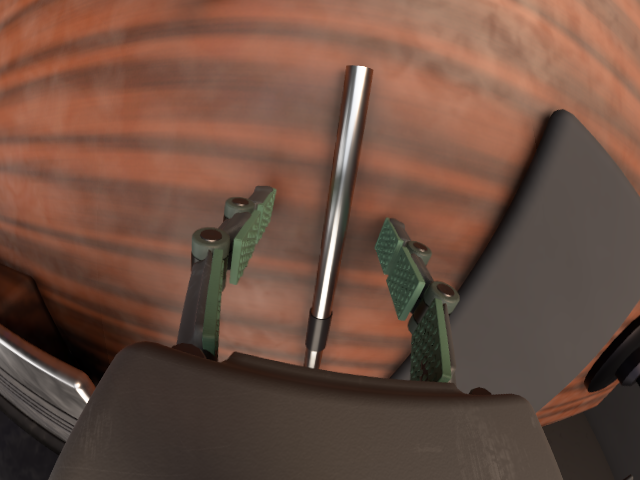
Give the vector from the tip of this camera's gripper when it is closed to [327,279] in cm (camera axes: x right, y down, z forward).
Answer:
(0.1, 3.3, 3.1)

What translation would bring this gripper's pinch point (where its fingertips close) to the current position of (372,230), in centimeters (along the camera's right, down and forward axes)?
(3.3, -0.2, 2.9)

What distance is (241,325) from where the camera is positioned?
247 mm

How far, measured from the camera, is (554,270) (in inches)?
7.28

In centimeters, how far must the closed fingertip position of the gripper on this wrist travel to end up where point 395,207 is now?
5.5

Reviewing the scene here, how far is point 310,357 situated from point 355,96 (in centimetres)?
21.3

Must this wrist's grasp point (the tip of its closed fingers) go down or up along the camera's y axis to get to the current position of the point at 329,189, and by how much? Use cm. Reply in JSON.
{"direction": "up", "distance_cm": 2.7}

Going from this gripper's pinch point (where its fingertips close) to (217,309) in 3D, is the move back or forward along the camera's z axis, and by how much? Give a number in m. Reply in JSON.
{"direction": "back", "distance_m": 0.093}

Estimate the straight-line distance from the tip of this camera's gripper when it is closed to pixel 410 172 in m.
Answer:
0.069

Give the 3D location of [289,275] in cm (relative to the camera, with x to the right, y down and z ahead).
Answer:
(-2.4, 2.8, 21.9)

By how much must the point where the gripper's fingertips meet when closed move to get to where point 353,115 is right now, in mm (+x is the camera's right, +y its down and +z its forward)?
(14, -65, -21)

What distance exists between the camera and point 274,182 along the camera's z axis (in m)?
0.185

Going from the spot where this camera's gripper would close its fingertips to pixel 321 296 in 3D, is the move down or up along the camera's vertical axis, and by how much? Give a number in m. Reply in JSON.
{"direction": "down", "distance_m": 0.047}

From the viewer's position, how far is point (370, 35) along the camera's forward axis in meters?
0.139

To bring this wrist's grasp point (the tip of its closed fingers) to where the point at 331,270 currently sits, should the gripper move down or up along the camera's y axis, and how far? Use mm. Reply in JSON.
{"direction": "down", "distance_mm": 26}

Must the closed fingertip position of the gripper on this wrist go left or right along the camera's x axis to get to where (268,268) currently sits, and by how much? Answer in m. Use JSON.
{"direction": "left", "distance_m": 0.044}

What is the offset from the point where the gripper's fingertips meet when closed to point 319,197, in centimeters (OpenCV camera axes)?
(-0.5, -2.3, 1.9)

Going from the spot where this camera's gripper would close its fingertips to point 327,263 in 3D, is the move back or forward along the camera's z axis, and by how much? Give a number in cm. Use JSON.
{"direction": "forward", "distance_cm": 2.5}
